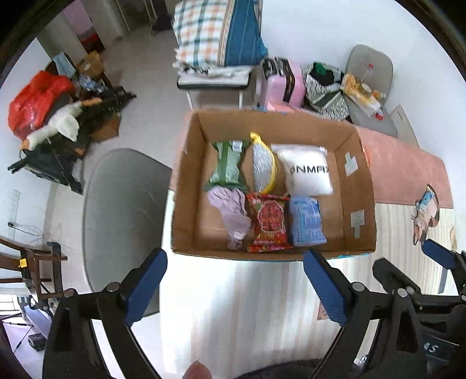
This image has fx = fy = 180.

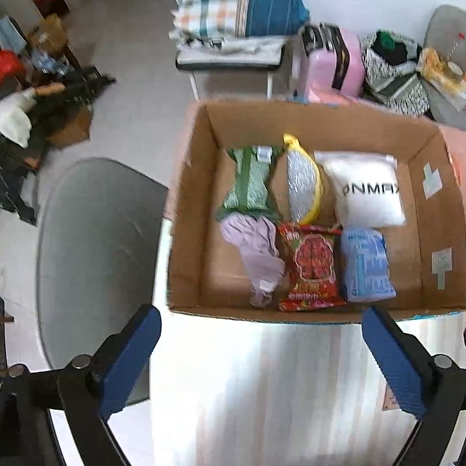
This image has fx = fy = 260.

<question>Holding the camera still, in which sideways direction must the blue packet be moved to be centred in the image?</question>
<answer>Left</answer>
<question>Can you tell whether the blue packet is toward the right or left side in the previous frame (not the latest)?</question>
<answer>Right</answer>
